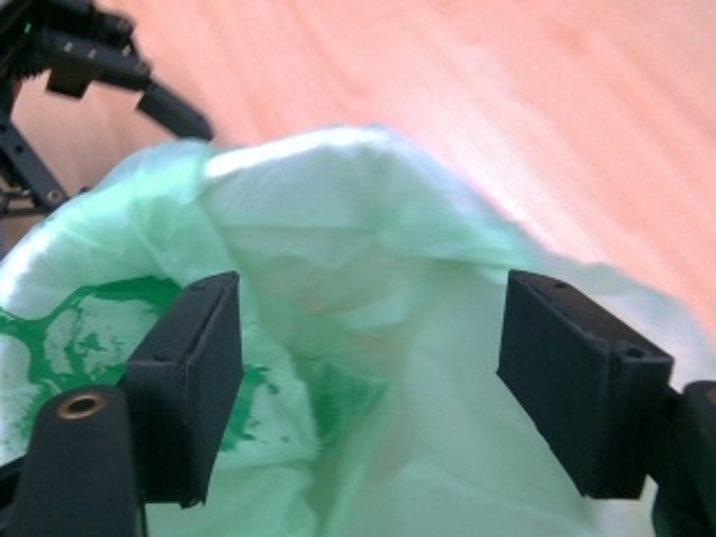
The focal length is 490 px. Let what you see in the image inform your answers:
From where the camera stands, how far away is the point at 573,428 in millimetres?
80

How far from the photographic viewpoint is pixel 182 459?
0.225 feet

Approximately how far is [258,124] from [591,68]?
0.799 ft

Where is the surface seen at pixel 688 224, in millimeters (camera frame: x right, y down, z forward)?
(201, -27, 309)

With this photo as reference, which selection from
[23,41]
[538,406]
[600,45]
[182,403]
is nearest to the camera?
[182,403]

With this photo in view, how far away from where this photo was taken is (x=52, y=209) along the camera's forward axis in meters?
0.203

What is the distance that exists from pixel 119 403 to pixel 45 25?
8.90 inches

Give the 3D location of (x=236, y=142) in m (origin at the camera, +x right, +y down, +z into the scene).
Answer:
(-0.083, -0.086, 0.325)

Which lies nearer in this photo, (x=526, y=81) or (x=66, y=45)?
(x=66, y=45)

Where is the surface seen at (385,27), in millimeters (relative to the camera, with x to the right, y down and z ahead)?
(21, -184, 372)

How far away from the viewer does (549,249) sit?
29.9cm

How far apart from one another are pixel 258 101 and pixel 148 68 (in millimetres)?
110

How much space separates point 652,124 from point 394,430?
27.3 cm

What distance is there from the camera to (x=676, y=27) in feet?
1.247

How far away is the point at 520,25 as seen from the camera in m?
0.377

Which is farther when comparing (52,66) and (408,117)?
(408,117)

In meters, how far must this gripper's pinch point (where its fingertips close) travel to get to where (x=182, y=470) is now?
0.056

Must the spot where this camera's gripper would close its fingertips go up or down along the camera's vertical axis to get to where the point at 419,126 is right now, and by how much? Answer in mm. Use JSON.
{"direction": "up", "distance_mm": 103}

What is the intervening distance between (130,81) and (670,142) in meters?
0.335

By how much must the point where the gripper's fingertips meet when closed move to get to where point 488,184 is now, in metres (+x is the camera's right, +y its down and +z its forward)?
(0.081, -0.060, 0.204)

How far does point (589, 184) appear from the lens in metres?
0.319

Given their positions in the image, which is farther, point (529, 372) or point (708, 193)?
point (708, 193)

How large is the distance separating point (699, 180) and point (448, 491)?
25.4cm

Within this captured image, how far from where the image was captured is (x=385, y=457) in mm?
243

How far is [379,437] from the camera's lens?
24.3cm

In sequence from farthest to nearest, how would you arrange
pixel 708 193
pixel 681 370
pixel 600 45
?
pixel 600 45 > pixel 708 193 > pixel 681 370

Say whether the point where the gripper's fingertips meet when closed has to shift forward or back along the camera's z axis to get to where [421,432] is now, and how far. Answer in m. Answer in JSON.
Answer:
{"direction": "forward", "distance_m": 0.129}
